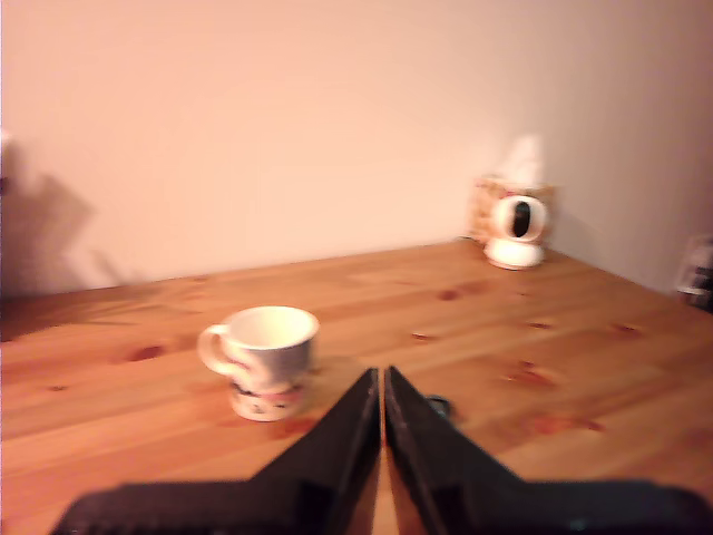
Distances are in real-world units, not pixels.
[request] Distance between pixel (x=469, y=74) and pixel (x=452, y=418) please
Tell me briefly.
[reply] Best guess: 59.7 centimetres.
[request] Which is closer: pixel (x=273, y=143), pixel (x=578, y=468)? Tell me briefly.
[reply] I'd say pixel (x=578, y=468).
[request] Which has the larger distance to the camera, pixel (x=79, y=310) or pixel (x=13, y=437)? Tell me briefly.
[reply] Probably pixel (x=79, y=310).
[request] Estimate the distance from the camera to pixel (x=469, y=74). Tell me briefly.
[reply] Approximately 83.6 centimetres.
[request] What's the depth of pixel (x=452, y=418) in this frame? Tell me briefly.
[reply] It's 47.5 centimetres away.
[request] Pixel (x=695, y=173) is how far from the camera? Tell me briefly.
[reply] The camera is 121.1 centimetres from pixel (x=695, y=173).
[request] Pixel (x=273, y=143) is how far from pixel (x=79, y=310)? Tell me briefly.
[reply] Looks like 34.9 centimetres.
